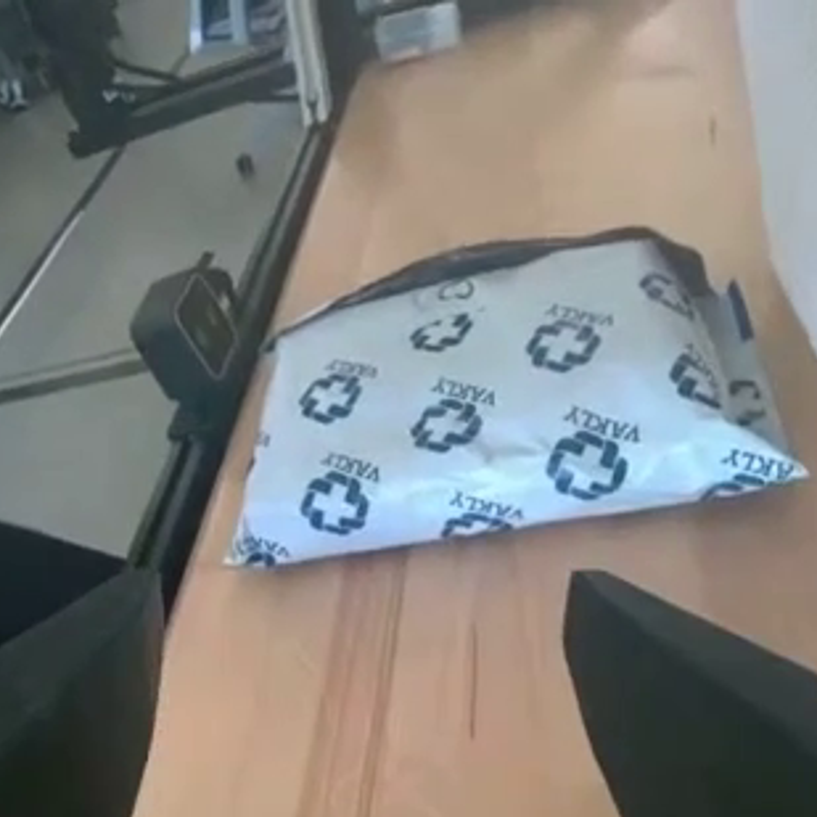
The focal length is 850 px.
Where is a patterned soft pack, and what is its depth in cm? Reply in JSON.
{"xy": [522, 387], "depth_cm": 28.5}
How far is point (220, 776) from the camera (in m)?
0.272
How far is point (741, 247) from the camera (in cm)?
36.1
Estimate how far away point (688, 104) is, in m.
0.464
